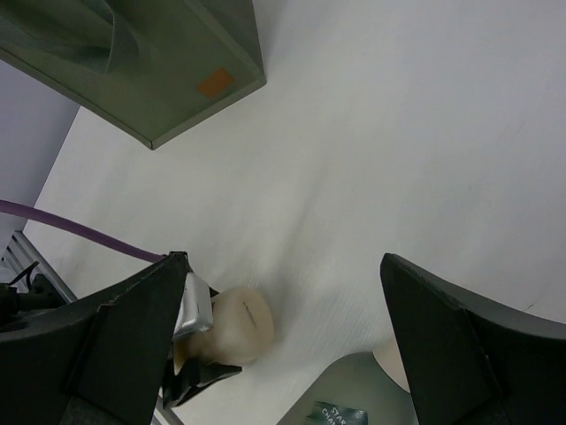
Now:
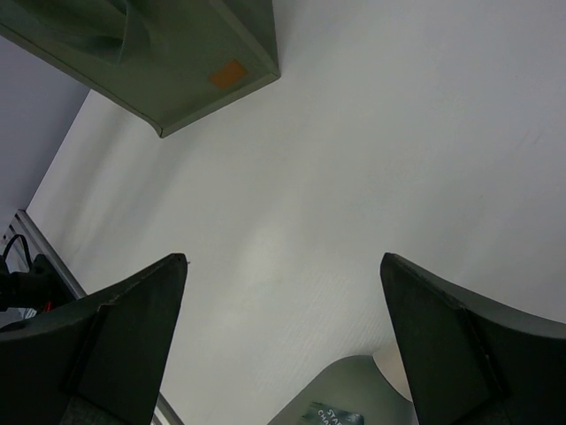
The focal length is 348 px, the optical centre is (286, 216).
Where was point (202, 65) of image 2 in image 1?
[189, 76]
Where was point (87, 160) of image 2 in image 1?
[80, 177]
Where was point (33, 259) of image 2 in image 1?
[32, 280]
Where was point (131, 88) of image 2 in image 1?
[119, 103]
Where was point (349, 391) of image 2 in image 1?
[352, 388]
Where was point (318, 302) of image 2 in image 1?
[317, 302]
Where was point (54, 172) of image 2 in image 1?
[47, 190]
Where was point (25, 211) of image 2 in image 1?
[21, 232]
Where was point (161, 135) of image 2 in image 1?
[151, 148]
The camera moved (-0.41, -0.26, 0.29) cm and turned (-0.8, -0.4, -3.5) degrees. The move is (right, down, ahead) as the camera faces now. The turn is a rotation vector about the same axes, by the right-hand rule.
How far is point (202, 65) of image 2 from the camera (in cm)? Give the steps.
Match in image 1: (189, 76)
Lens distortion: small
Corrected for the turn = (189, 76) rotated by (0.8, 0.4, 3.5) degrees = (200, 65)
Disparity in x = 200 − 202 = -2 px, too small to triangulate
Estimated depth ≈ 47.9 cm
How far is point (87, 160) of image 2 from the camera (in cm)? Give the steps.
Match in image 1: (80, 177)
Lens distortion: small
Corrected for the turn = (80, 177) rotated by (0.8, 0.4, 3.5) degrees = (86, 160)
Disparity in x = 86 − 87 = -1 px, too small to triangulate
Estimated depth ≈ 72.7 cm
